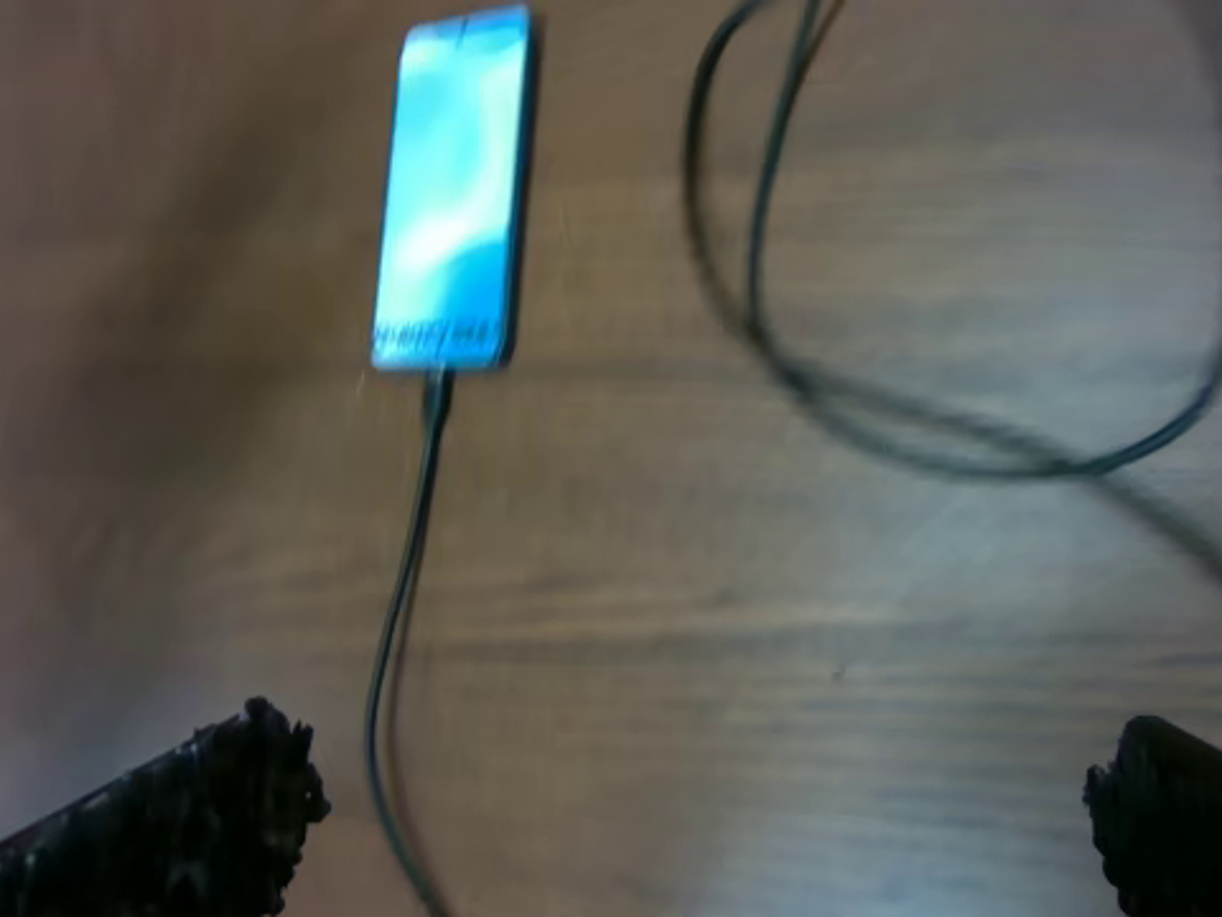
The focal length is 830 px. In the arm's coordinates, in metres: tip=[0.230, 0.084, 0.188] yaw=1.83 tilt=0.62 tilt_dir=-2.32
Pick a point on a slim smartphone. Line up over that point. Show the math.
Slim smartphone: pixel (459, 149)
Going straight down, the gripper lands at: (930, 602)
Error right in the picture ≈ -0.200 m
Error up in the picture ≈ 0.193 m
Picture right, in the arm's axes = (cos(yaw), sin(yaw)) = (cos(1.83), sin(1.83)) = (-0.256, 0.967)
Picture up, in the arm's axes = (-sin(yaw), cos(yaw)) = (-0.967, -0.256)
Move = error right × picture right + error up × picture up = -0.200 × (-0.256, 0.967) + 0.193 × (-0.967, -0.256) = (-0.135, -0.243) m
New position = tip + move = (0.230, 0.084) + (-0.135, -0.243) = (0.095, -0.159) m
Distance to move = √((-0.135)² + (-0.243)²) = 0.278 m
Lined up to begin with (within 0.02 m)? 0.278 ≥ 0.02, so no
